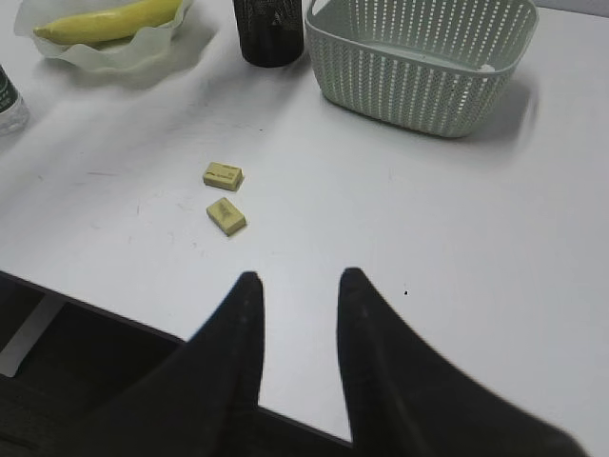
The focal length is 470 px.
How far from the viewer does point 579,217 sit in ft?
1.315

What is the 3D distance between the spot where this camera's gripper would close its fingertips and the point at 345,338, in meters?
0.019

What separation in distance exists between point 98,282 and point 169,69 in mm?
278

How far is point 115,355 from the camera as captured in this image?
1.026 metres

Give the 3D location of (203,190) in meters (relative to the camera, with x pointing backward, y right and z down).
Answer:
(-0.435, -0.096, -0.019)

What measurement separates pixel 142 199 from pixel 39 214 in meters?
0.092

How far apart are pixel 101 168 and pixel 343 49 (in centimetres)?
25.7

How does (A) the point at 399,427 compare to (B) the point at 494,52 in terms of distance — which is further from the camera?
(B) the point at 494,52

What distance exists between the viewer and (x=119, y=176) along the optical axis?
0.450 m

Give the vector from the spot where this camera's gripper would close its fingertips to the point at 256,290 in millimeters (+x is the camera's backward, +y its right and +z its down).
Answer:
(16, -10, -7)

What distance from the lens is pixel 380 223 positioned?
0.405 meters

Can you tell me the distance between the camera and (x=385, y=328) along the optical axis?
89 millimetres

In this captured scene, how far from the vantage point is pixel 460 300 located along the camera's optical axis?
359 mm

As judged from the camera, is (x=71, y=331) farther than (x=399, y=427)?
Yes

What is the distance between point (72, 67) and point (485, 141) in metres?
0.473

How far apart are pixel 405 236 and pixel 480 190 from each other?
0.087 meters

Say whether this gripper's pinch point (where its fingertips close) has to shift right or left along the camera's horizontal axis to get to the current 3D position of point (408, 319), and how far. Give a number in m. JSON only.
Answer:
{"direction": "right", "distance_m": 0.078}

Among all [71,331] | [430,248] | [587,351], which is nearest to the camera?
[587,351]

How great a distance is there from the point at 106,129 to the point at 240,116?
140 millimetres

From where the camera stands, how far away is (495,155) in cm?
44.8

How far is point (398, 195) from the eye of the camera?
0.423 meters

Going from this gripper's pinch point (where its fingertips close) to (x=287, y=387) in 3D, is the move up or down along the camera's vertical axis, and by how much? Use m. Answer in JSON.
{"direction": "down", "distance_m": 0.097}

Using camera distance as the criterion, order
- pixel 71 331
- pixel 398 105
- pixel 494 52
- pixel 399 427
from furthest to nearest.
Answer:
1. pixel 71 331
2. pixel 494 52
3. pixel 398 105
4. pixel 399 427

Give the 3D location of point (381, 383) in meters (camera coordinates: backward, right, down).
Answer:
(-0.073, 0.012, 0.027)

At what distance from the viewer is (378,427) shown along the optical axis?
75 mm

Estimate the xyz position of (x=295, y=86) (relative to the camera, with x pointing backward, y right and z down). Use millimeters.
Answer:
(-519, -12, -138)
